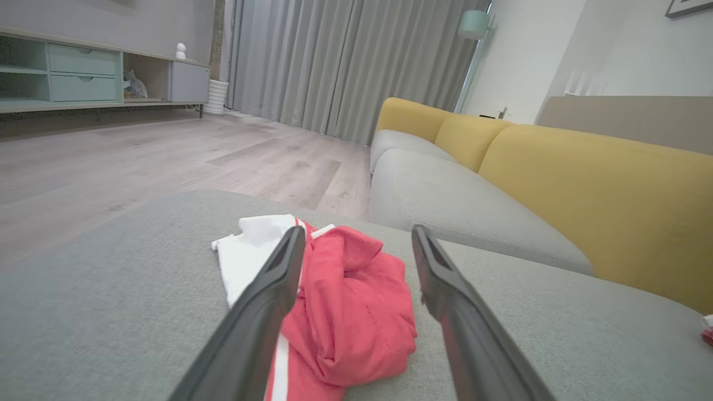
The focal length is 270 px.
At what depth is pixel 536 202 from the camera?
1061mm

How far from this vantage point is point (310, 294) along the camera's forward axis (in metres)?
0.21

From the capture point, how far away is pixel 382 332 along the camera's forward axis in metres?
0.21

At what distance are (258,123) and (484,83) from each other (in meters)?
2.48

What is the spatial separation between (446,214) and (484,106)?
2372mm

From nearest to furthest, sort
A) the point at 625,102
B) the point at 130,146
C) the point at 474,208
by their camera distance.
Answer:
the point at 474,208, the point at 625,102, the point at 130,146

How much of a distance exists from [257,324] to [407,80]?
12.414 ft

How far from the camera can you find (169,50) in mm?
2390

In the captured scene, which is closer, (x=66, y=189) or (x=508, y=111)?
(x=66, y=189)

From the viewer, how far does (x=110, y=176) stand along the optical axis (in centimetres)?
114.6

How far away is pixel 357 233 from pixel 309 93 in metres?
3.63

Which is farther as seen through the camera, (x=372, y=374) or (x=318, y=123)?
(x=318, y=123)

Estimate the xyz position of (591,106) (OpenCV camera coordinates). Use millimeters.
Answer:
(1167, -538, 1310)

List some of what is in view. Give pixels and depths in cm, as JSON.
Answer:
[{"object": "yellow backrest", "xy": [602, 184], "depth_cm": 79.7}]

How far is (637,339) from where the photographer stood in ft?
1.05

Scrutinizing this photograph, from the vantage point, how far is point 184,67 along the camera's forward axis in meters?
2.16

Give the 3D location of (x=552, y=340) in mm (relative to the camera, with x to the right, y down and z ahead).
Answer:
(208, 135, 283)

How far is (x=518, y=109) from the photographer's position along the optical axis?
195.3 cm
